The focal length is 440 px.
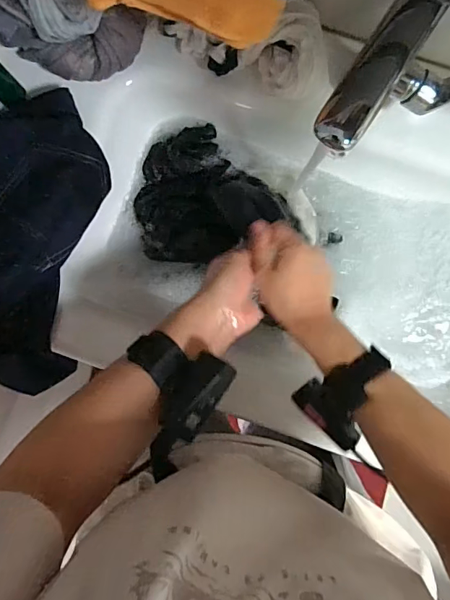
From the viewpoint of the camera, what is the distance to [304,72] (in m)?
0.459

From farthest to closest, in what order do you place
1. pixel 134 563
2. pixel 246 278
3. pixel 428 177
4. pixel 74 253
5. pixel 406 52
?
pixel 428 177, pixel 74 253, pixel 246 278, pixel 406 52, pixel 134 563

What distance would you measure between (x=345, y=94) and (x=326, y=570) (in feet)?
1.058

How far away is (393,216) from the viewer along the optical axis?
58.8cm

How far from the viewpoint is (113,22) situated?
436 millimetres

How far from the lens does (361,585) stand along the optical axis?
282mm

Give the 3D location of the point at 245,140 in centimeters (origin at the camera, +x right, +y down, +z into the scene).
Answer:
(2.8, -22.1, 58.0)

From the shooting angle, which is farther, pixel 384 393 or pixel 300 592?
pixel 384 393

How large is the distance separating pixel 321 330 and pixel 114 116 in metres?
0.364

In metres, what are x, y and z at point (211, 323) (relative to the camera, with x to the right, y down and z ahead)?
(-0.012, 0.019, 0.422)

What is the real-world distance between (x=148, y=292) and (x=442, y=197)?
0.413 m

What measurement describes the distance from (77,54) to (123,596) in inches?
19.35

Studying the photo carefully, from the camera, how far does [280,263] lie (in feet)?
1.439

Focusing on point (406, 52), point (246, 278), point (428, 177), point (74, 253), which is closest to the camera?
point (406, 52)

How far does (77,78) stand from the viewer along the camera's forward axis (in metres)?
0.484

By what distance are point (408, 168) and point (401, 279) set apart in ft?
0.491

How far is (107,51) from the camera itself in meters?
0.458

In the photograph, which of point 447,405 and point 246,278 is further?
point 447,405

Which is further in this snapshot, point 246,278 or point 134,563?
point 246,278

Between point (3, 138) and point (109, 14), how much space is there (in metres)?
0.180

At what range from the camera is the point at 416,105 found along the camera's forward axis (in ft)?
1.502

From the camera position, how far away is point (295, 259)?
43.3 cm

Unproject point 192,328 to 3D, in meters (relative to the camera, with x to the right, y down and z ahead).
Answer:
(-0.030, 0.023, 0.414)
